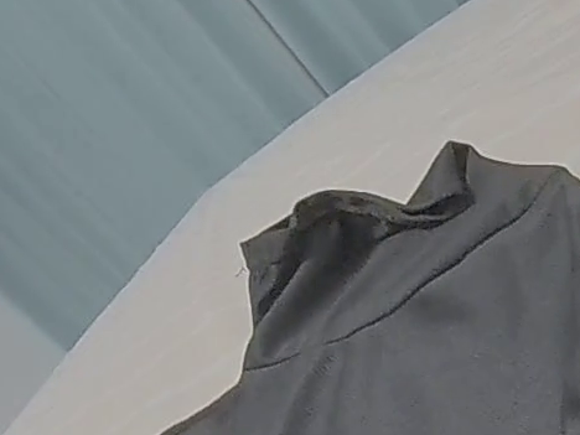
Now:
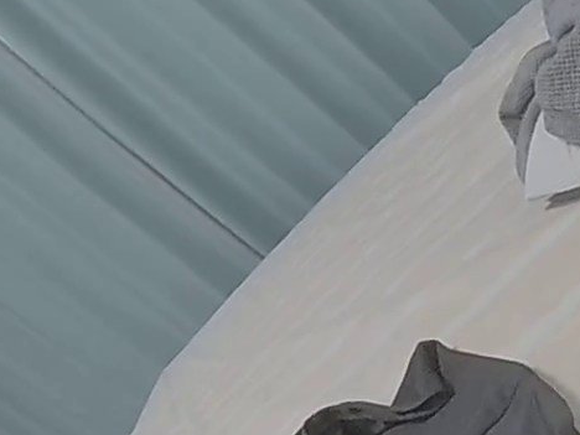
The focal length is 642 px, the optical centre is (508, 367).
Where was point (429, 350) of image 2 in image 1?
[457, 151]
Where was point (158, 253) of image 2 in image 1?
[227, 73]
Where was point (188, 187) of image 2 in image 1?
[271, 12]
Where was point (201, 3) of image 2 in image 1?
out of view
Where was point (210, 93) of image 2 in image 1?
out of view
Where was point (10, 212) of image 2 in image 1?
[87, 6]
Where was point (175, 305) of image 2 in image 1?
[234, 130]
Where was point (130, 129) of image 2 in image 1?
out of view
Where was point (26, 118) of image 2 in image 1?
out of view
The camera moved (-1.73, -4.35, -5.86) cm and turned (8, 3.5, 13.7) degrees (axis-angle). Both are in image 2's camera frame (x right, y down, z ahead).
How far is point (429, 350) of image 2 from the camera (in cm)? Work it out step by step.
Match in image 1: (457, 151)
Lens distortion: too large to triangulate
Estimated depth ≈ 38.8 cm
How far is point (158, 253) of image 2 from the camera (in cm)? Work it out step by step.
Match in image 1: (227, 73)
Lens distortion: too large to triangulate
Estimated depth ≈ 168.2 cm
